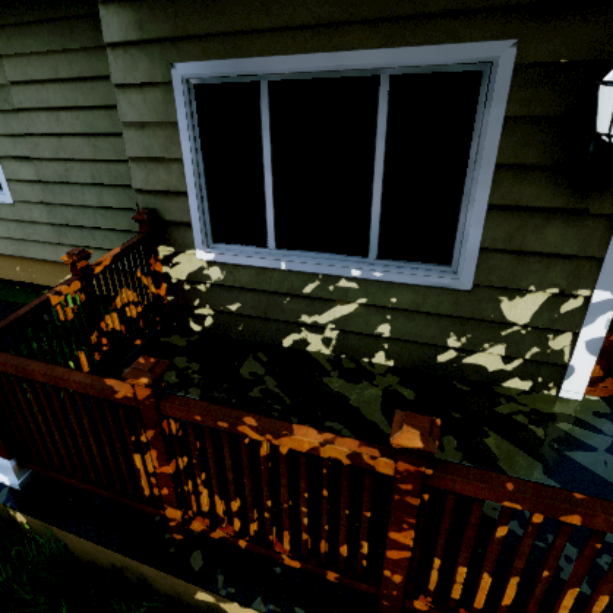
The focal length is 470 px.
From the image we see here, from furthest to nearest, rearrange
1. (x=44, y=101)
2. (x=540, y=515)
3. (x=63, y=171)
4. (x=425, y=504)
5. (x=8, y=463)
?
(x=63, y=171)
(x=44, y=101)
(x=8, y=463)
(x=425, y=504)
(x=540, y=515)

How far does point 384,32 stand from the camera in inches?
103

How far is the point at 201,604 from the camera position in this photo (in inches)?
88.5

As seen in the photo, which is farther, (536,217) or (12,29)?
(12,29)

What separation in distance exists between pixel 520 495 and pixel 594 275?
1.87 m

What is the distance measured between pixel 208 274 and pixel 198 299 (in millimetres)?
282

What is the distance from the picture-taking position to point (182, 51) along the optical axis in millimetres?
2932

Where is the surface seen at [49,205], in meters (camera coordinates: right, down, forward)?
(-2.98, -1.17, 5.04)

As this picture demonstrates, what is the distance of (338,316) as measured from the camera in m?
3.57

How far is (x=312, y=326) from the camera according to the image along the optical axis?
12.1 ft

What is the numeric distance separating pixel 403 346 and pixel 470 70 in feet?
5.89

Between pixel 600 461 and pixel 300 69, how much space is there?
2.83 m

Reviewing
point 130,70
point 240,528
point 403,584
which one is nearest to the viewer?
point 403,584

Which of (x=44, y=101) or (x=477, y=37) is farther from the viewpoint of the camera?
(x=44, y=101)

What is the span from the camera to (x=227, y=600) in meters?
2.13

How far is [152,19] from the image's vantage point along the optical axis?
288cm

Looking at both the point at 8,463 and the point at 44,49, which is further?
the point at 44,49

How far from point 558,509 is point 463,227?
1.87 metres

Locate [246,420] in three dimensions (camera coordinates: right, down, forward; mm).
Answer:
(-241, 439, 1788)

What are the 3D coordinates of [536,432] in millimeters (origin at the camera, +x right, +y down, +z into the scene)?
(1365, 765, 3075)

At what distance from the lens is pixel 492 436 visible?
303 centimetres

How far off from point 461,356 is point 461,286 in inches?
21.8

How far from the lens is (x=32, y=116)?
178 inches
